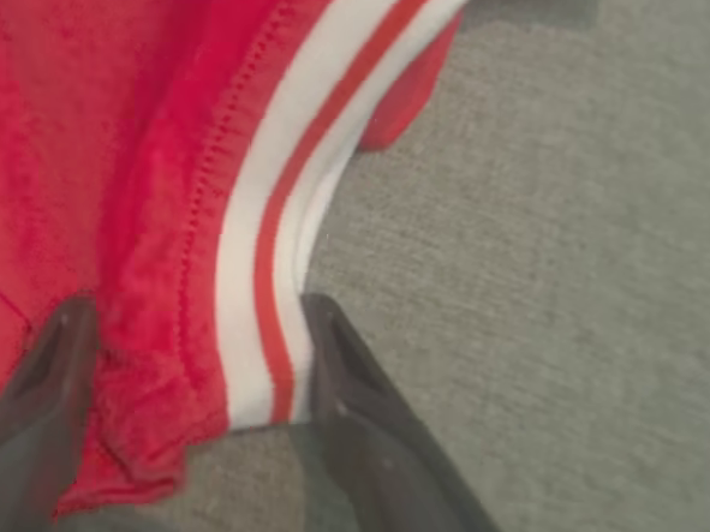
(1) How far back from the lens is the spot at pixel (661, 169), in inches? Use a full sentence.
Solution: Seen from the camera, the spot at pixel (661, 169) lies at a depth of 5.5 in.
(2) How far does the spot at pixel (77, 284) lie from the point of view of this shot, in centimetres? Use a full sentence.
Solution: In this image, the depth of the spot at pixel (77, 284) is roughly 8.9 cm.
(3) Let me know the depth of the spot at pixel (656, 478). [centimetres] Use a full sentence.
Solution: In this image, the depth of the spot at pixel (656, 478) is roughly 11.0 cm.
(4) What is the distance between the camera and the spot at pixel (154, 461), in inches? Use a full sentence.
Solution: Along the camera's viewing axis, the spot at pixel (154, 461) is 3.2 in out.
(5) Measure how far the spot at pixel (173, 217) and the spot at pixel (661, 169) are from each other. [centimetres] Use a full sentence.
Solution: Measured in 3D, the distance from the spot at pixel (173, 217) to the spot at pixel (661, 169) is 10.5 cm.
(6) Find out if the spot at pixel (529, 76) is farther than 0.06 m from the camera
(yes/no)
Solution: Yes.
